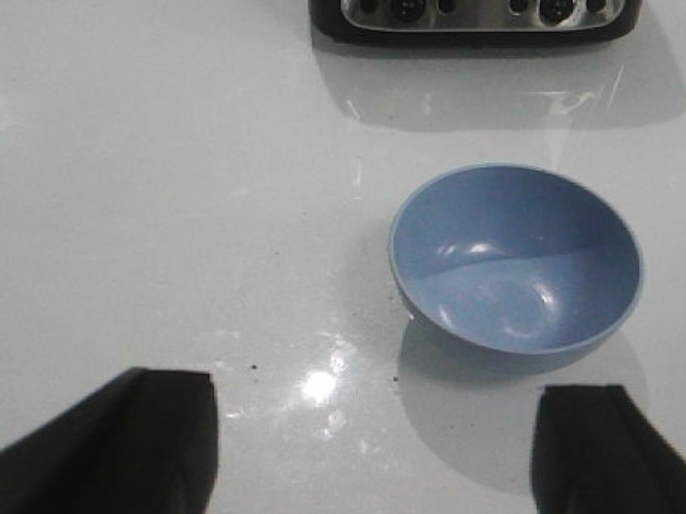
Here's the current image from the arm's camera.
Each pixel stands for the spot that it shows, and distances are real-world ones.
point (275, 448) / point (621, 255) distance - 21 centimetres
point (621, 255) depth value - 40 centimetres
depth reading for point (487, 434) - 38 centimetres
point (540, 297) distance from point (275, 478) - 19 centimetres
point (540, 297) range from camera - 43 centimetres
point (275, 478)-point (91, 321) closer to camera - point (275, 478)
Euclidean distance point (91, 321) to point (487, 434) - 23 centimetres
